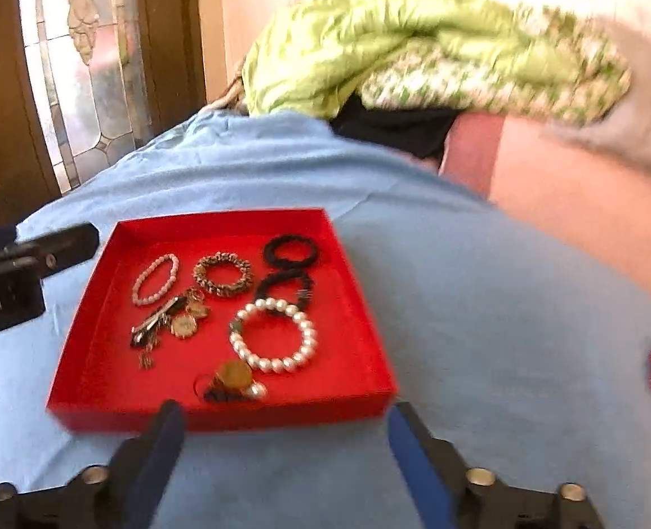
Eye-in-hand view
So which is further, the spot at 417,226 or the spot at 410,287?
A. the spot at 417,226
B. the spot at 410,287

A.

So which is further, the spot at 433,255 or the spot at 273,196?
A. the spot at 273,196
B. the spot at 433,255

A.

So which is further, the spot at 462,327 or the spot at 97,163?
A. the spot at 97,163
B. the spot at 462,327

A.

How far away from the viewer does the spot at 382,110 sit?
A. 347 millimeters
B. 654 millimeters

B.

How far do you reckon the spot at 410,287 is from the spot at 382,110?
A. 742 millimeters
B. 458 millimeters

B.

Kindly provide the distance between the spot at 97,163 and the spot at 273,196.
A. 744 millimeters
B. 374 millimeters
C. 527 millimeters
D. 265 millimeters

A.

